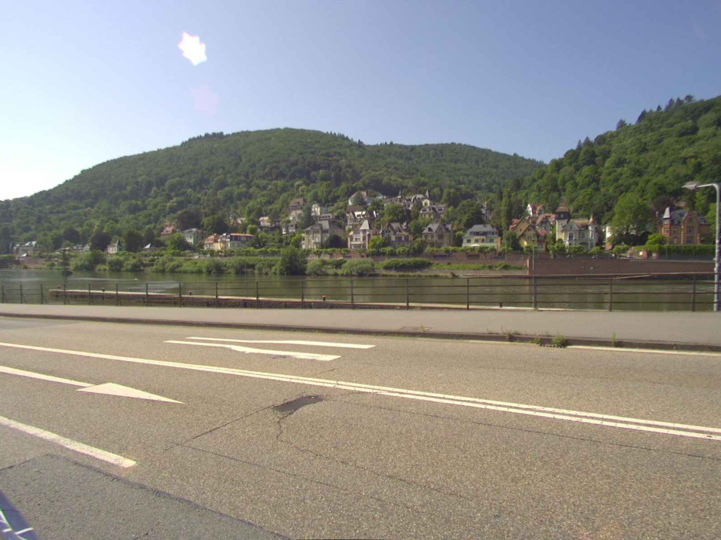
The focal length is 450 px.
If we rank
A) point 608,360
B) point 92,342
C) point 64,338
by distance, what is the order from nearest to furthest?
point 608,360, point 92,342, point 64,338

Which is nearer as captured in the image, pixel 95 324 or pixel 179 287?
pixel 95 324

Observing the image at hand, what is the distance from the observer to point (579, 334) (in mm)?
10067

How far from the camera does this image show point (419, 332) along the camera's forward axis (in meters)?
11.3

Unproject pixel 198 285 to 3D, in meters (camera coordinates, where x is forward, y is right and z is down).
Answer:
(18.28, -6.68, 0.62)

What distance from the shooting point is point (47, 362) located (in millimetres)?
8376

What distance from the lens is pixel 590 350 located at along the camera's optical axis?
9.06 metres

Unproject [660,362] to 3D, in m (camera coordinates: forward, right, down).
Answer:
(7.67, 4.99, 1.50)

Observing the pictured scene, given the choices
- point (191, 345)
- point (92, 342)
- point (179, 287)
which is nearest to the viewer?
point (191, 345)

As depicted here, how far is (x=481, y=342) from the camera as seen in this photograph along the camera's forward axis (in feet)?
33.7

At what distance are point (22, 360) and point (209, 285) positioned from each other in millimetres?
9607

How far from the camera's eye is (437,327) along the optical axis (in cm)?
1194

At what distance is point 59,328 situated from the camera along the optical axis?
1522 centimetres

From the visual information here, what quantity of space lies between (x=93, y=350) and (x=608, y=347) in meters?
10.9

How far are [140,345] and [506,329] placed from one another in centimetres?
864

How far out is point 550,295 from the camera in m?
13.7

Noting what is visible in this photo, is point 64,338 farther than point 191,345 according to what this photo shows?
Yes

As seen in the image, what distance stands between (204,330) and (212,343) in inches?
124

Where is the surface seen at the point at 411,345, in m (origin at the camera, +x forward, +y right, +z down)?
(10.16, 1.13, 1.65)

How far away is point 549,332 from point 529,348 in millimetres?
1146

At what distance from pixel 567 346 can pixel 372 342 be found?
13.7 ft

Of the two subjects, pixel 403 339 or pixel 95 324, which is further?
pixel 95 324

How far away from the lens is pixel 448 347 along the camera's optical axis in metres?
9.74
